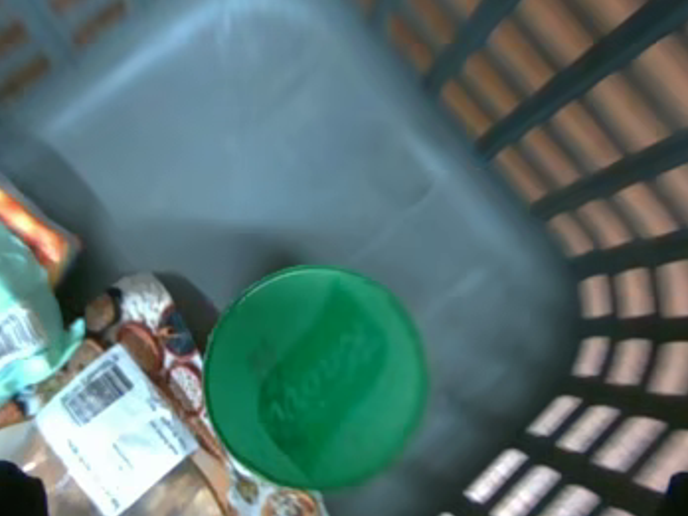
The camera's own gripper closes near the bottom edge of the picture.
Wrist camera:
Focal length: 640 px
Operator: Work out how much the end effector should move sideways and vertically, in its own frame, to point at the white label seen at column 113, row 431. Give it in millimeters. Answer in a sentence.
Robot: To line the gripper up with the white label seen at column 113, row 431 in its own frame, it should move 79 millimeters to the left and 75 millimeters down.
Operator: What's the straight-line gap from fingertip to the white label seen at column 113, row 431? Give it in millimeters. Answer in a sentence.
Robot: The fingertips are 152 millimeters from the white label seen at column 113, row 431.
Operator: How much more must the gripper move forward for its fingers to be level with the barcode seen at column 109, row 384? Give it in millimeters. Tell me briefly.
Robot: Roughly 117 millimeters.
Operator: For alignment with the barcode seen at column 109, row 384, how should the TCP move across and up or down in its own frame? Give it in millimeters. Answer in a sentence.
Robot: The in-plane displacement from the gripper axis to the barcode seen at column 109, row 384 amounts to 83 millimeters to the left and 64 millimeters down.
